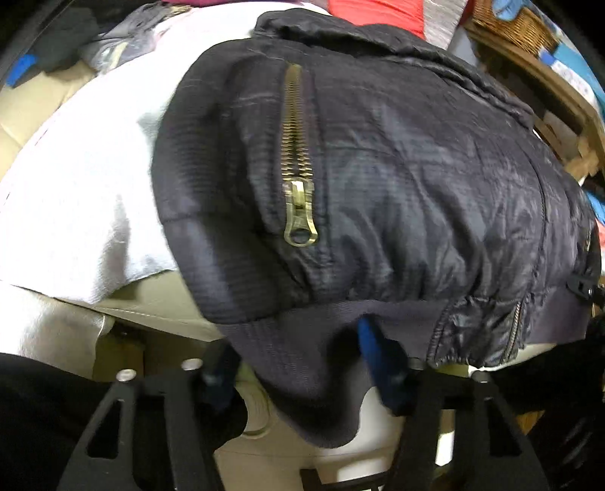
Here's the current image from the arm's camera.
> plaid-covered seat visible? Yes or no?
no
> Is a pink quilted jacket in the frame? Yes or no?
no
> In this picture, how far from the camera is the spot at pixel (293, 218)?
3.5 inches
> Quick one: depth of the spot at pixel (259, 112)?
3.7 inches
